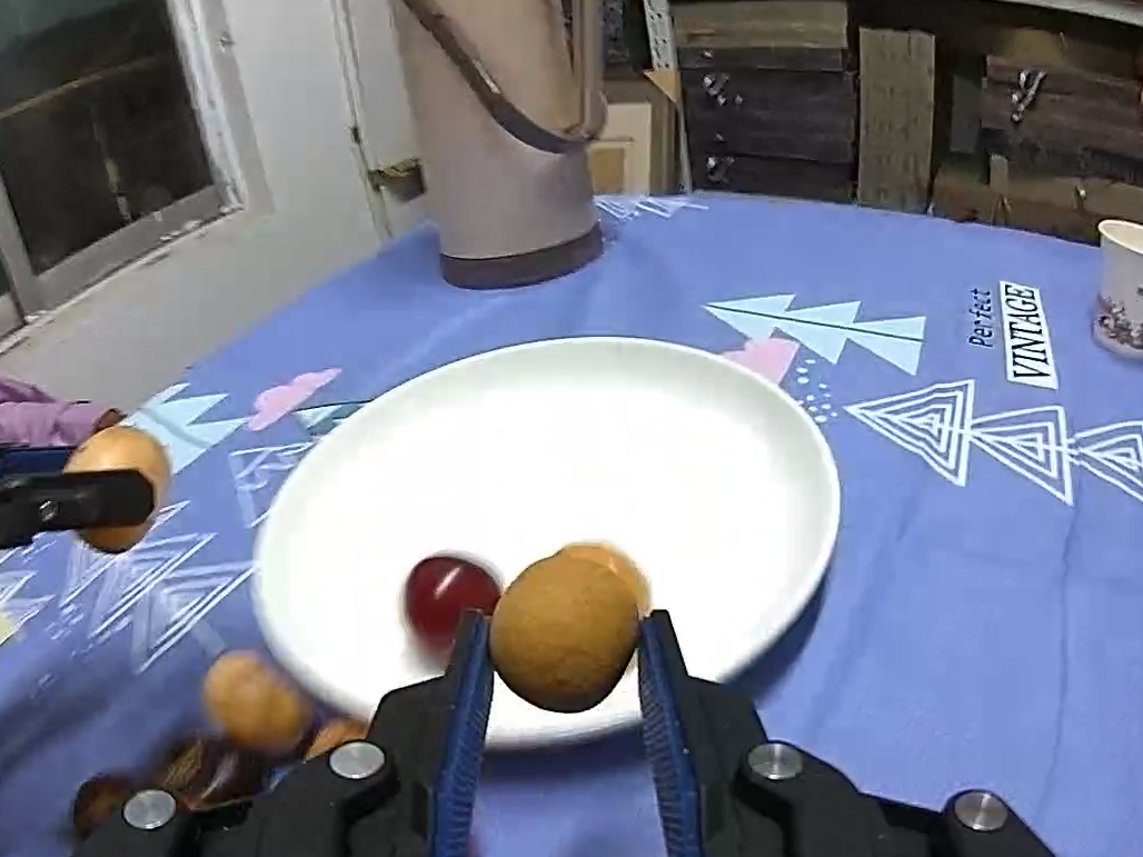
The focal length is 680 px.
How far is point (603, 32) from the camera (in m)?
0.49
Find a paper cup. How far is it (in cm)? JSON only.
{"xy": [1135, 289], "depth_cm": 33.1}
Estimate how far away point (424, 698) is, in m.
0.09
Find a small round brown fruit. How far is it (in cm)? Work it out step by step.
Pixel: (565, 647)
Edge pixels: (529, 701), (598, 563)
Span in the image = sqrt((598 - 529)**2 + (701 - 563)**2) = 154 px
True span ~ 2.7 cm
Distance = focal length * true span / span in the image = 680 * 2.7 / 154 = 11.9 cm
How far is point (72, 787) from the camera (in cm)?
22.1
